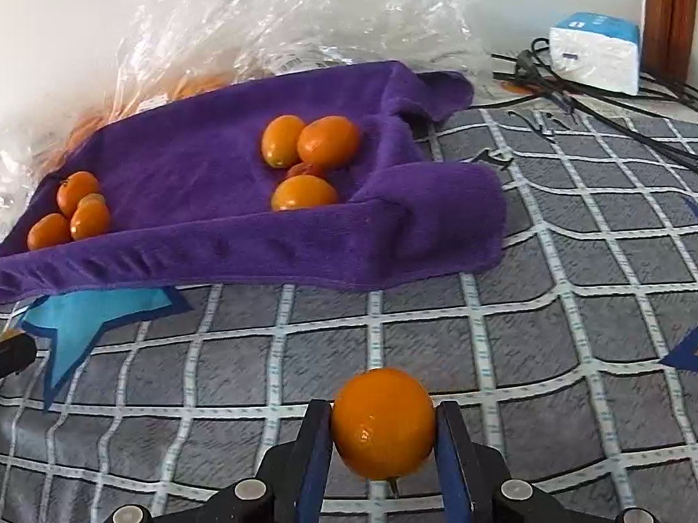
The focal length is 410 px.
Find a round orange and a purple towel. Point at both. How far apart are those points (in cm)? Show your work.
Round orange: pixel (384, 412), depth ≈ 10.5 cm
Purple towel: pixel (188, 184), depth ≈ 27.1 cm
Difference in the image plane ≈ 18.8 cm
Depth difference = 27.1 - 10.5 = 16.6 cm
Straight-line distance = √(difference in the image plane² + depth difference²) = √(18.8² + 16.6²) = 25.1 cm
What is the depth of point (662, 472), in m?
0.11
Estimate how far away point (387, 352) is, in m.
0.17
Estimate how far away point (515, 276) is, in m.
0.18
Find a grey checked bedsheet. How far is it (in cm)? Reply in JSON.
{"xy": [550, 346], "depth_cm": 15.4}
